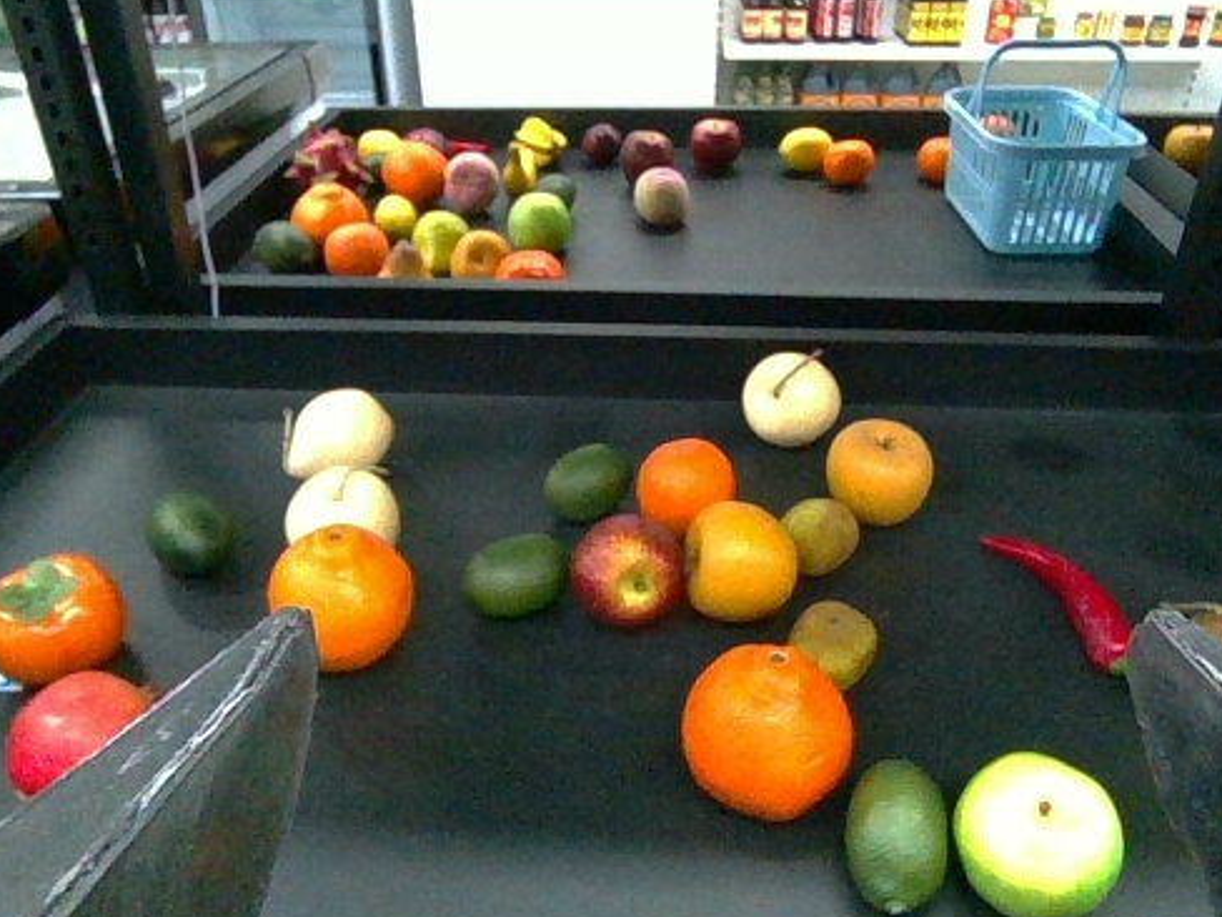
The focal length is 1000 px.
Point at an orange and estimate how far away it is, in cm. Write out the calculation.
Location: (770, 727)
Edge pixels: (704, 670), (830, 795)
Size in the image = √((830 - 704)² + (795 - 670)²) = 177 px
Actual size ≈ 9.8 cm
Depth = focal length · actual size / size in the image = 1000 · 9.8 / 177 = 55.4 cm
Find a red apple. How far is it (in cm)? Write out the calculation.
Location: (627, 569)
Edge pixels: (627, 514), (627, 627)
Size in the image = 627 - 514 = 113 px
Actual size ≈ 7.8 cm
Depth = focal length · actual size / size in the image = 1000 · 7.8 / 113 = 69.0 cm
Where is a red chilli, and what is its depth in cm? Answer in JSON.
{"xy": [1065, 595], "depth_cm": 71.5}
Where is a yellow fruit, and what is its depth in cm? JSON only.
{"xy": [802, 149], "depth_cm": 158.2}
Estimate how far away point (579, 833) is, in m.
0.568
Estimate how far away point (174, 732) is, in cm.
7.8
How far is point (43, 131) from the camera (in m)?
0.897
